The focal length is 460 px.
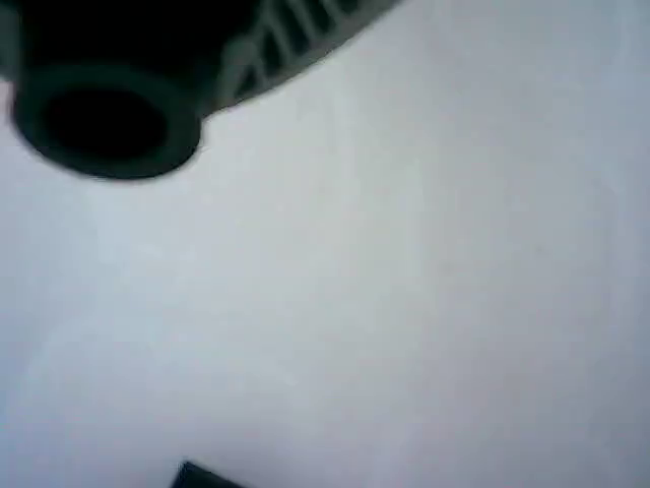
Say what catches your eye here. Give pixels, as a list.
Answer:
- black sleeve [102, 119]

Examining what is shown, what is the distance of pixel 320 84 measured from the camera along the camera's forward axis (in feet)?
0.63
